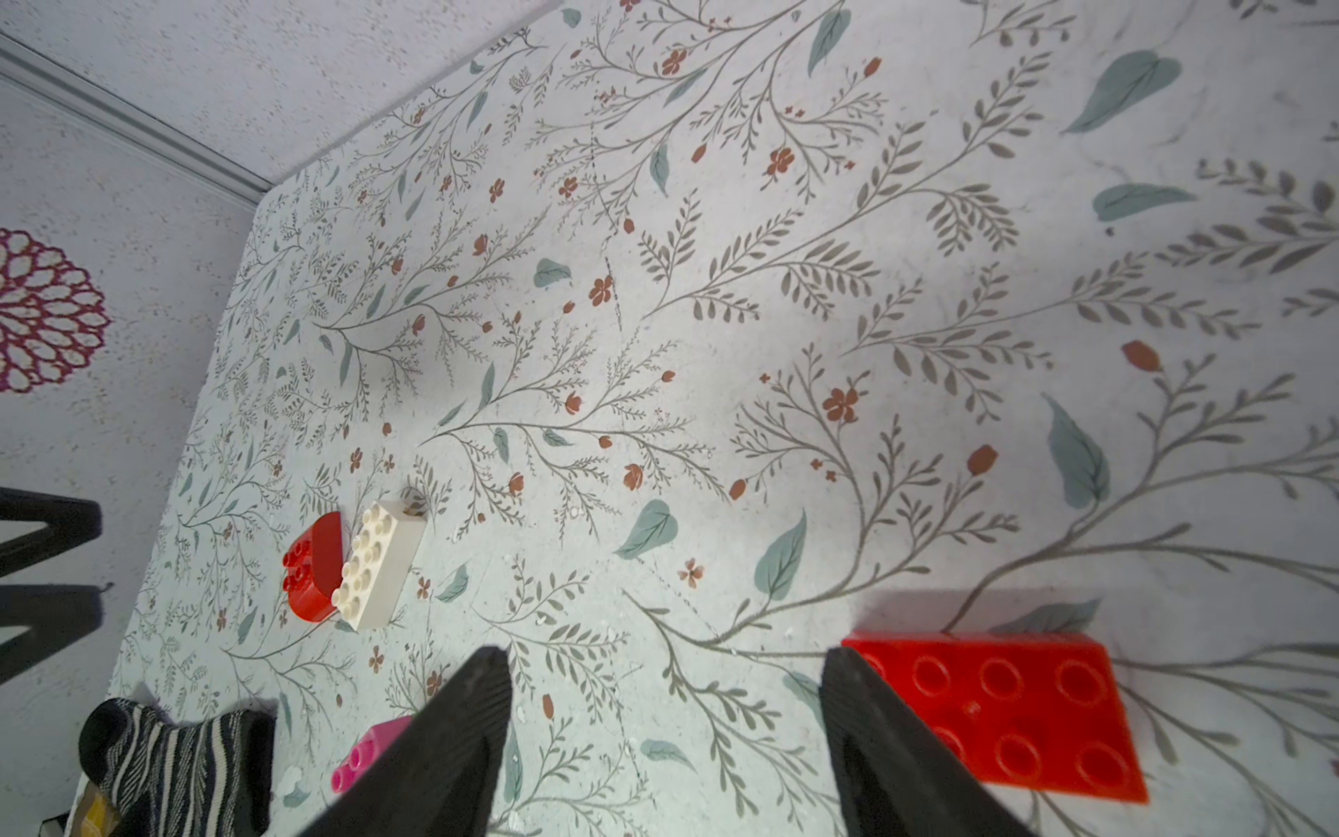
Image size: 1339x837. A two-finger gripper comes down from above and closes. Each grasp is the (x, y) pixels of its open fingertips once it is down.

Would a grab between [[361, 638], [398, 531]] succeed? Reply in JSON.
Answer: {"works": false, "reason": "finger_hits_object"}

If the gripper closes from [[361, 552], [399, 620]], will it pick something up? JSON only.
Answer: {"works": true}

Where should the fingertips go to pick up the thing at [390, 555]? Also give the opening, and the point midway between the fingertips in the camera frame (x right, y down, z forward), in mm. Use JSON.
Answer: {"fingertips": [[368, 633], [414, 502]], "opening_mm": 79, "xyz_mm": [-171, 92, 293]}

